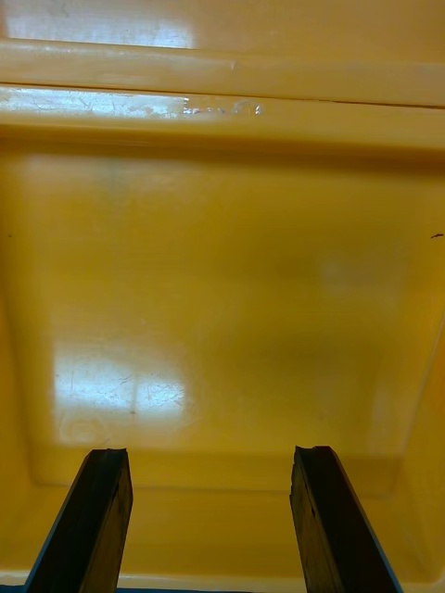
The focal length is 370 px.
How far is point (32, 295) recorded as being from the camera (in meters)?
0.243

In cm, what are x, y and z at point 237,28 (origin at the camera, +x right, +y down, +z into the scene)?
(1.3, -13.7, 19.1)

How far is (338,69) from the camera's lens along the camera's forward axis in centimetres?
14.1

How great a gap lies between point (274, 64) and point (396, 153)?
2.76 inches

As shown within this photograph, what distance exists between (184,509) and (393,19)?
0.354 meters

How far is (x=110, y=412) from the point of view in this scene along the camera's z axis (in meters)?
0.274

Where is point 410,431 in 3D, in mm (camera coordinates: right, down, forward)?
(152, 111, 279)

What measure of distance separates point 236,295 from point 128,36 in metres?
0.160

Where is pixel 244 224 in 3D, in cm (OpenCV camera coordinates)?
(1.9, -3.9, 22.6)

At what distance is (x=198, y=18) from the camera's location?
189 mm

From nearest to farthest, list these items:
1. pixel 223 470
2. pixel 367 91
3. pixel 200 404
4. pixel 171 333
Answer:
pixel 367 91 < pixel 171 333 < pixel 200 404 < pixel 223 470

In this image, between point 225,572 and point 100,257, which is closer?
point 100,257

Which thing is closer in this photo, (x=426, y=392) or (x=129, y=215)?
(x=129, y=215)

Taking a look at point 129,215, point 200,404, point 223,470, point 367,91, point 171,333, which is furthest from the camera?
point 223,470

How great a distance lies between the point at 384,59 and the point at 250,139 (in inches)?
4.19

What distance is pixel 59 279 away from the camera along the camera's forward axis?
0.239m

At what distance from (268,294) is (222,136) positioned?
0.116 meters

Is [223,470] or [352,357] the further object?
[223,470]

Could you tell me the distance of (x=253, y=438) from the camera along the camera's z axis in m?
0.282

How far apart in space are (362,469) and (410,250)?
18.2 cm

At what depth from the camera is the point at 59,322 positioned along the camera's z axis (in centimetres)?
25.0

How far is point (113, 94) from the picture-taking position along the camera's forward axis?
0.477 feet

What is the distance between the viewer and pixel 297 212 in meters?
0.223
